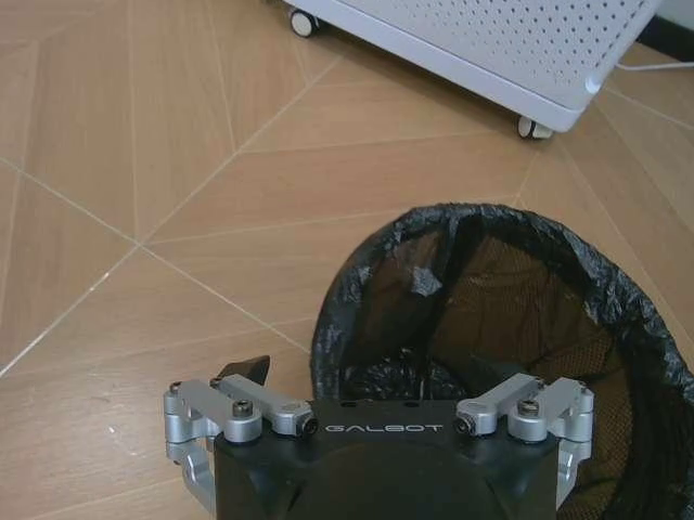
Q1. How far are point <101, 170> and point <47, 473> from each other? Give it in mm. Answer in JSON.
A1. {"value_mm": 384}

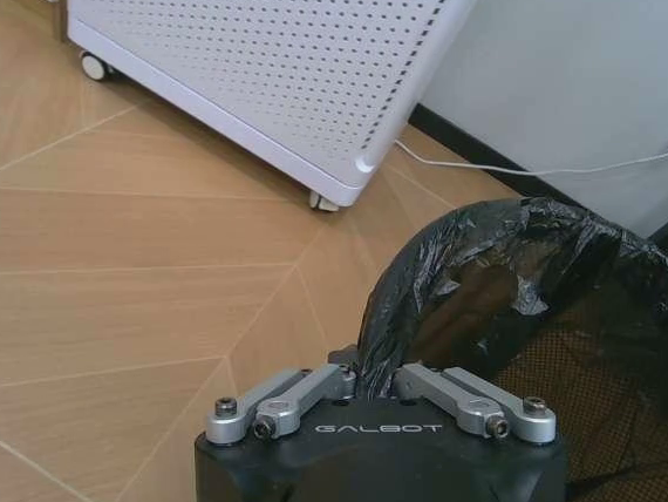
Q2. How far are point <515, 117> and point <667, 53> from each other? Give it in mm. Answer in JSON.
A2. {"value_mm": 307}

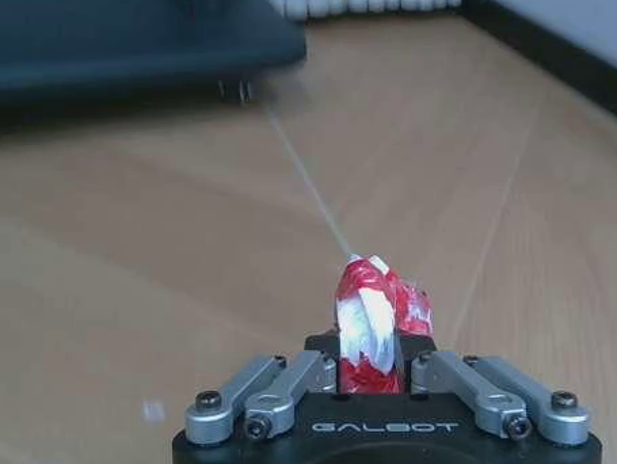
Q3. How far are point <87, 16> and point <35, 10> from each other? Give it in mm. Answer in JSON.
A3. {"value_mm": 62}

